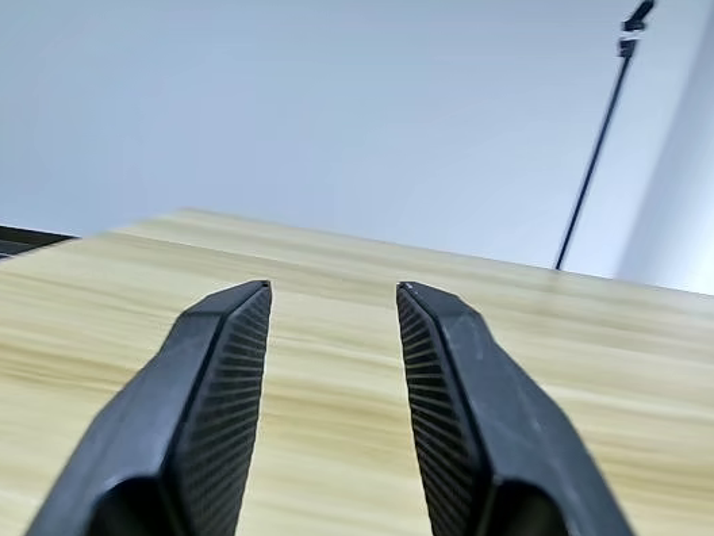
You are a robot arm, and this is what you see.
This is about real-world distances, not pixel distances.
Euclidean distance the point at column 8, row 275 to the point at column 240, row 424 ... 51.7 centimeters
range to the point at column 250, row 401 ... 8.4 centimeters
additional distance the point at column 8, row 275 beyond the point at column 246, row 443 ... 36.1 centimeters
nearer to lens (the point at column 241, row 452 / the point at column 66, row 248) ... the point at column 241, row 452
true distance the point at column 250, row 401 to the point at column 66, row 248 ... 60.3 centimeters
